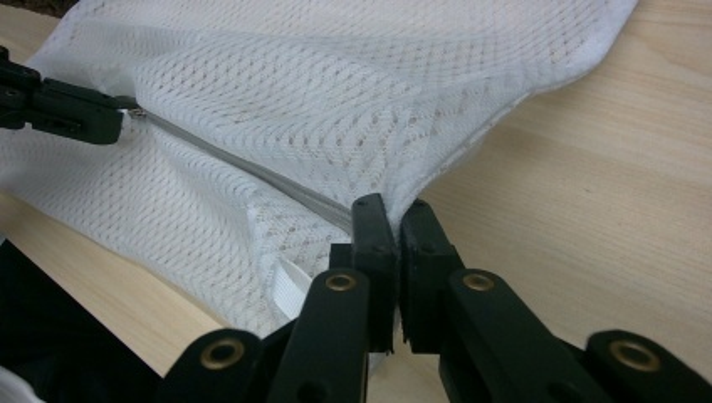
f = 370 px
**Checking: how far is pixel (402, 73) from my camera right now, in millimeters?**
186 mm

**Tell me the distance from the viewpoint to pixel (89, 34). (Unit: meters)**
0.292 m

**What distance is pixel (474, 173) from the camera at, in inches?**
6.8 in

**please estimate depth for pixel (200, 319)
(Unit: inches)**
7.5 in

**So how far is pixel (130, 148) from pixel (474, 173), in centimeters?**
21.8 cm

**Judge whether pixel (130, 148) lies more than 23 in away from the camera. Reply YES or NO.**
NO

